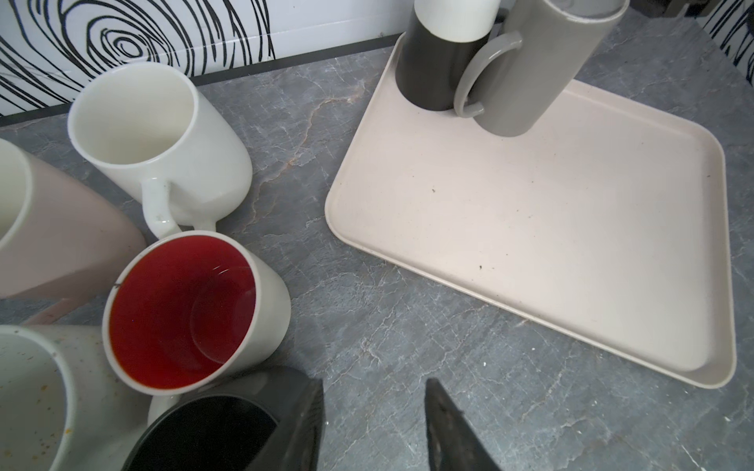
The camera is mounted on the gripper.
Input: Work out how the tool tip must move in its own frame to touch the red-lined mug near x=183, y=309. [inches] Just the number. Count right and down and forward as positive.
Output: [-5.6, 1.8, 3.8]
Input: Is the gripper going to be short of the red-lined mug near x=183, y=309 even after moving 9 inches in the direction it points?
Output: No
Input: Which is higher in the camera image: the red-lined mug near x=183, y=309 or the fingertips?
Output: The red-lined mug near x=183, y=309
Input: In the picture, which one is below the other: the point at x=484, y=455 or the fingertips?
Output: The point at x=484, y=455
